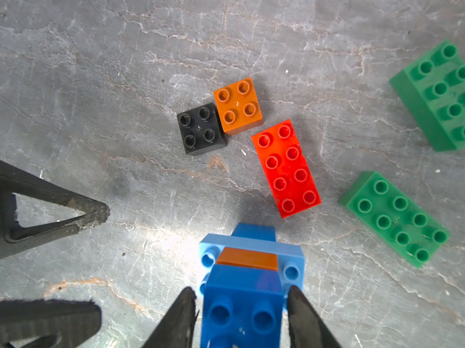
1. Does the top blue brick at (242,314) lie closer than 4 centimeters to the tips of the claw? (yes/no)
Yes
